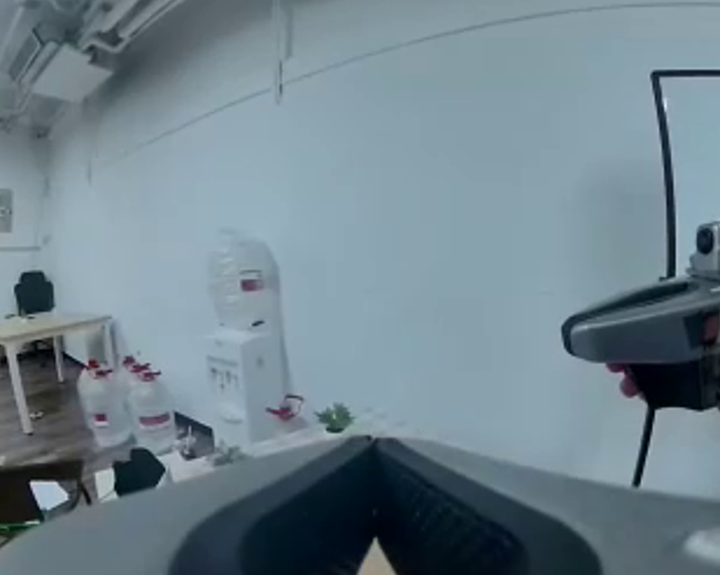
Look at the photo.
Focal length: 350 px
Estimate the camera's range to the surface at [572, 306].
I'd say 113 cm.
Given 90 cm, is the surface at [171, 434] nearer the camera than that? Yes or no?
no
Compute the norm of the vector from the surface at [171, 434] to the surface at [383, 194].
Around 208 cm.
